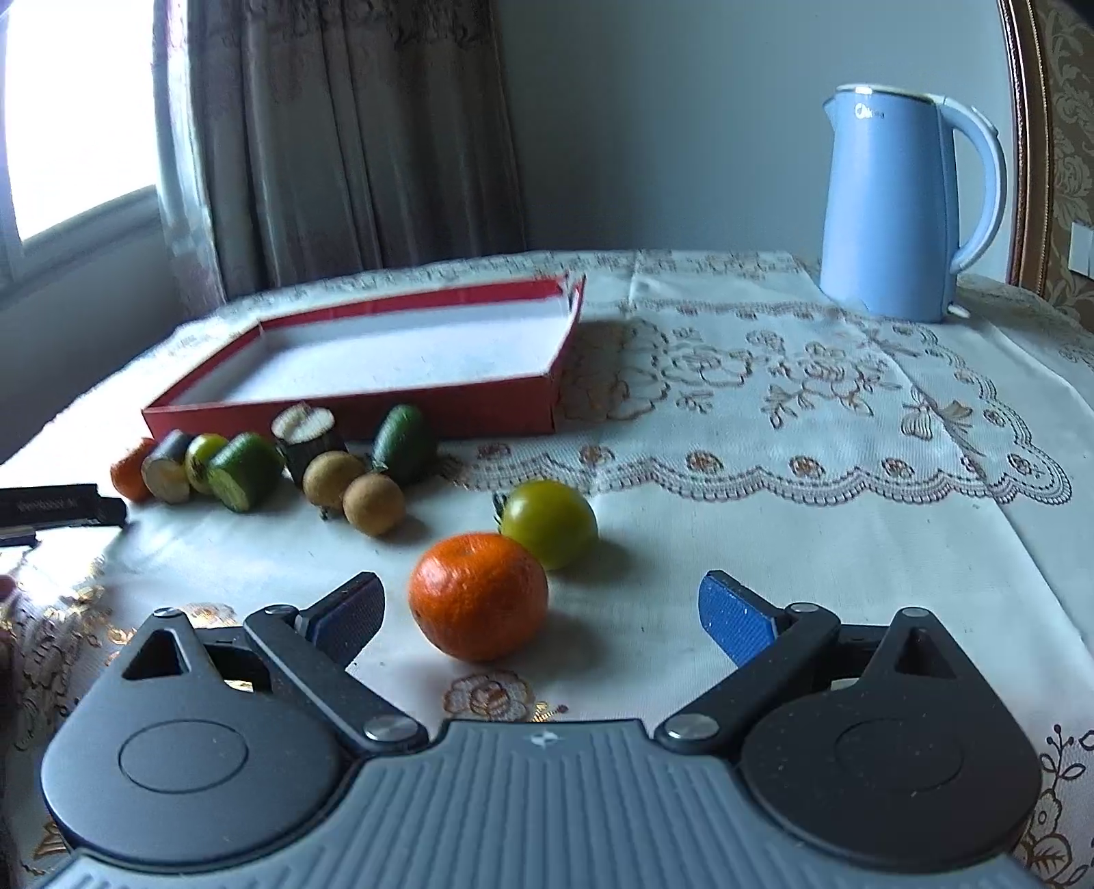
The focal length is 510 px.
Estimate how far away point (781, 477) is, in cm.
22.4
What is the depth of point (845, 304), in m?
0.426
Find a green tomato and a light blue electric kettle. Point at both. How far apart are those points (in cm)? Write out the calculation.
Green tomato: at (549, 524), depth: about 18.0 cm
Light blue electric kettle: at (896, 206), depth: about 35.1 cm
Difference in the image plane: about 41.7 cm
Depth difference = 35.1 - 18.0 = 17.1 cm
Total distance = sqrt(difference in the image plane^2 + depth difference^2) = sqrt(41.7^2 + 17.1^2) = 45.1 cm
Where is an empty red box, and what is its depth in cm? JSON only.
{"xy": [379, 408], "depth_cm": 26.9}
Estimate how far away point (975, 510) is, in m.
0.181
